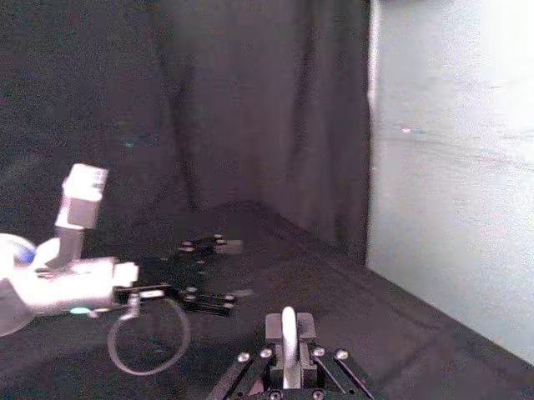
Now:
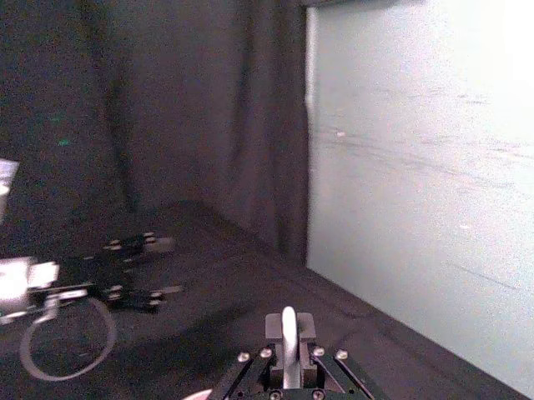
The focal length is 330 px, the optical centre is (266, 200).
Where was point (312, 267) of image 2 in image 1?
[373, 268]
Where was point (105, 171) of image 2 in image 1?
[170, 171]
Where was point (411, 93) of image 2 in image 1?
[491, 85]
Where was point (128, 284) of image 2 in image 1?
[202, 286]
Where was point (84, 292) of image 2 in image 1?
[162, 292]
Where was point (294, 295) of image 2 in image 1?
[361, 302]
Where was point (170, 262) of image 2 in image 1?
[234, 263]
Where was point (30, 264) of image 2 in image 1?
[114, 264]
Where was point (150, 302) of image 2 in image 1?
[224, 305]
